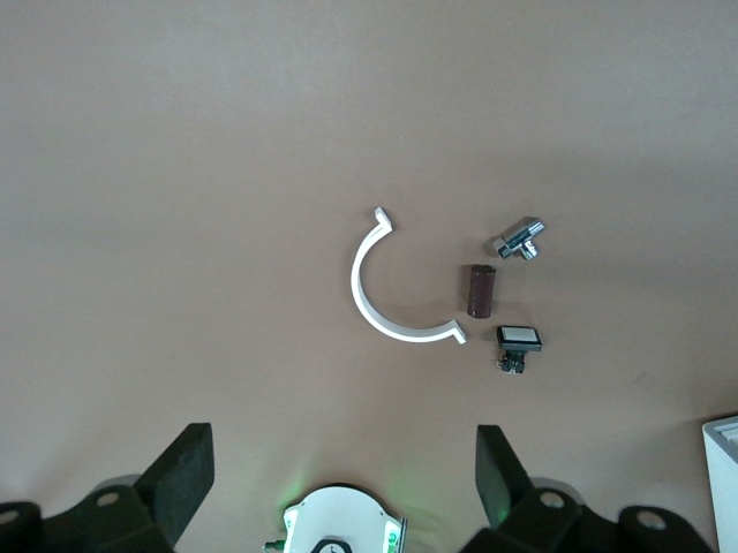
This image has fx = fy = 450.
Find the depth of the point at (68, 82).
The depth is 507 mm.
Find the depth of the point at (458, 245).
The depth is 541 mm.
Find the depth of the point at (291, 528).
The depth is 688 mm.
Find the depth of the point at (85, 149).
The depth is 534 mm.
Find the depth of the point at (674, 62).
The depth is 452 mm.
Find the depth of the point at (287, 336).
The depth is 607 mm.
